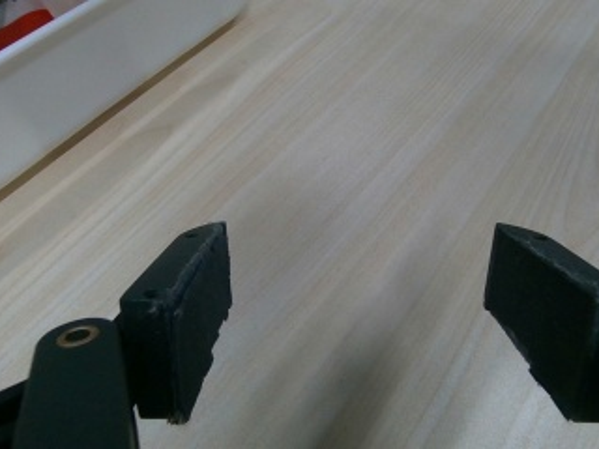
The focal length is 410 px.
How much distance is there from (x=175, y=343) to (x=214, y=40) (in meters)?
0.191

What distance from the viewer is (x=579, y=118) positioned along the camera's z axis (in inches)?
7.29

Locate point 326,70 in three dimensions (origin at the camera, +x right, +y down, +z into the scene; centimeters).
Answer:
(1.4, -7.8, 20.5)

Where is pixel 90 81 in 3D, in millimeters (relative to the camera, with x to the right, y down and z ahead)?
(-84, -58, 168)

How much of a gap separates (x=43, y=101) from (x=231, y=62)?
0.289 feet

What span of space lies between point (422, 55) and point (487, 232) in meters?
0.106

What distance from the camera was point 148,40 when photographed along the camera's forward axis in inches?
7.08

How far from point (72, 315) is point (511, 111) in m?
0.206

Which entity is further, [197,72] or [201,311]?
[197,72]

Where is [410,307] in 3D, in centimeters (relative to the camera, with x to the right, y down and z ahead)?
(4.0, 3.0, 14.5)

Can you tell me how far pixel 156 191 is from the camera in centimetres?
17.2

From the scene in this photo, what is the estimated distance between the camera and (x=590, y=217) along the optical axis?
15.9 cm

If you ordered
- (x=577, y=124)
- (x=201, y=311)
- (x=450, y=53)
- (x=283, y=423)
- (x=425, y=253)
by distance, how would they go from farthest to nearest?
(x=450, y=53), (x=577, y=124), (x=425, y=253), (x=283, y=423), (x=201, y=311)

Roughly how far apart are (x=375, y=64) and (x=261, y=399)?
16.5 centimetres

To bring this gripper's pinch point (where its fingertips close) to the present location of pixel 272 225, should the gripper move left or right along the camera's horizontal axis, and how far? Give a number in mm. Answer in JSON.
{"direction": "left", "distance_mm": 27}

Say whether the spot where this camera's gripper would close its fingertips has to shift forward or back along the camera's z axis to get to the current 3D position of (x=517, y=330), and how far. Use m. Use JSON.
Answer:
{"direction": "back", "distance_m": 0.026}

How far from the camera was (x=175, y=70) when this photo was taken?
0.680 feet

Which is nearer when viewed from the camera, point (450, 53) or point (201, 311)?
point (201, 311)

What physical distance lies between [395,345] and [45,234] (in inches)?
5.50

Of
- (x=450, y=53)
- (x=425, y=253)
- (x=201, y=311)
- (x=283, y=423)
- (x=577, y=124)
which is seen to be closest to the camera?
(x=201, y=311)

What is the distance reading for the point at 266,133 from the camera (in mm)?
186

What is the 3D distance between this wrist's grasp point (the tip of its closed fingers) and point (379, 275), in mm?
42

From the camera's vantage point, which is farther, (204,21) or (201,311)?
(204,21)

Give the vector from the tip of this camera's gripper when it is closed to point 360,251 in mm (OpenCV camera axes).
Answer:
(7, 3, 43)

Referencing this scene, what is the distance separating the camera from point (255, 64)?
0.208 meters

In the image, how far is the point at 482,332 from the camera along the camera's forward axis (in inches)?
5.49

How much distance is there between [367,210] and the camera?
165 mm
